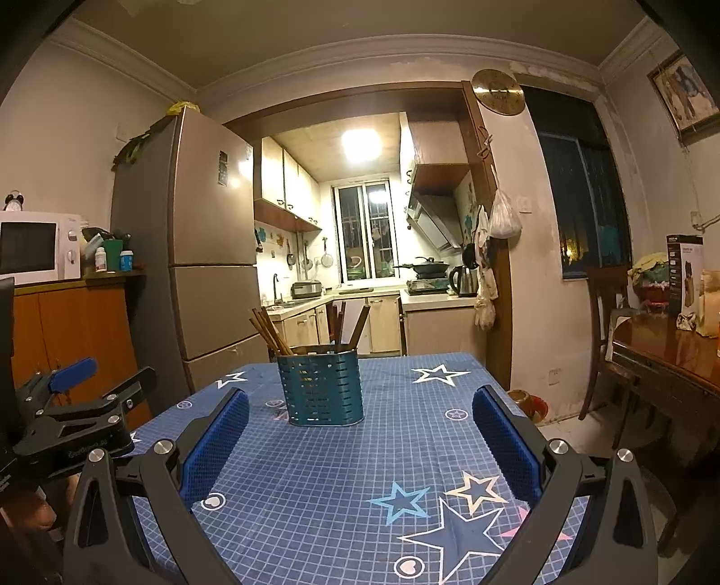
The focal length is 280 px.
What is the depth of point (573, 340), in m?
1.269
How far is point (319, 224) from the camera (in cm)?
338.0
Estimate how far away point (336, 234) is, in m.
3.641
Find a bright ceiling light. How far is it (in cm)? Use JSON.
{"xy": [361, 143], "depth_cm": 245.0}
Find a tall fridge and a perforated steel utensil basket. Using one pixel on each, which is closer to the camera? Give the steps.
Tall fridge: pixel (183, 200), depth ~ 84.1 cm
Perforated steel utensil basket: pixel (321, 382), depth ~ 46.4 cm
Compare the depths: 46.4 < 84.1
Closer to the camera: perforated steel utensil basket
